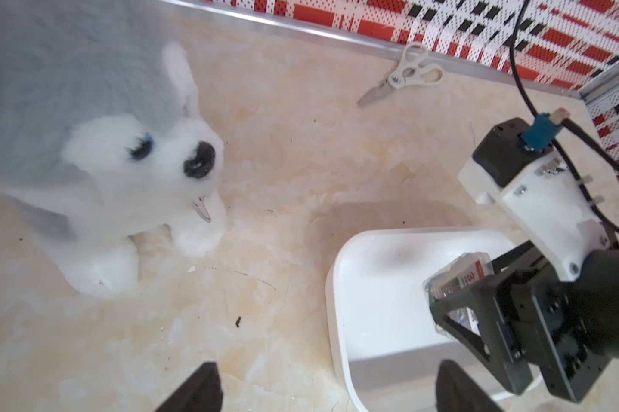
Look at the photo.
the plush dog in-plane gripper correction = Left 0.098 m, up 0.079 m
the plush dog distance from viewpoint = 0.104 m
